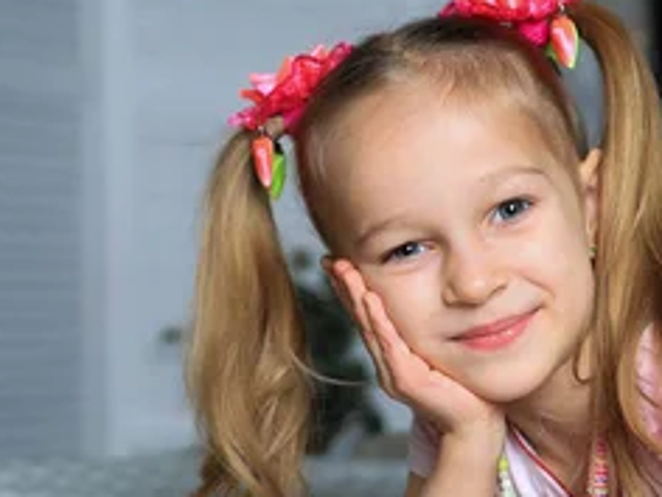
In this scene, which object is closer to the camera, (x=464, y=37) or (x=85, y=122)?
(x=464, y=37)

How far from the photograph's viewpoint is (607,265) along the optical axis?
1.44 meters

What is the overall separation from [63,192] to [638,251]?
344 centimetres

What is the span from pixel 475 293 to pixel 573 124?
0.69 ft

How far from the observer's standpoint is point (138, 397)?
4835 millimetres

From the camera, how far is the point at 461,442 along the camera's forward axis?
1.49m

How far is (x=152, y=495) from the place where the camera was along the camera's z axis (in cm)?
227

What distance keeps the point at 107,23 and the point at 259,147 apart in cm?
337

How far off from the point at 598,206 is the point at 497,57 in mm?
145

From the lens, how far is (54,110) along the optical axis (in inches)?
186

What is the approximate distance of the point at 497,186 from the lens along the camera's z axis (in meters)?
1.39

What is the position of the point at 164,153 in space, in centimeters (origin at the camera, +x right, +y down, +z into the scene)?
(-43, -25, 483)

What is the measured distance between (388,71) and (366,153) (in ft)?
0.25

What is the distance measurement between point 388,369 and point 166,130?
342 centimetres

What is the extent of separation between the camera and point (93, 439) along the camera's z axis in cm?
482

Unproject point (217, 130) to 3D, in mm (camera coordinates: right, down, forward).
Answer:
(-291, -302, 4812)

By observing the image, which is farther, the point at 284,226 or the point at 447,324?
the point at 284,226

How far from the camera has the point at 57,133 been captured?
4.74m

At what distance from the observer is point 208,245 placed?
1585 millimetres

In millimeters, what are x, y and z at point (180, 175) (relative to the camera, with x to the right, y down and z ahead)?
(-386, -188, 4833)

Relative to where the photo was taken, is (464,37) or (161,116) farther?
(161,116)
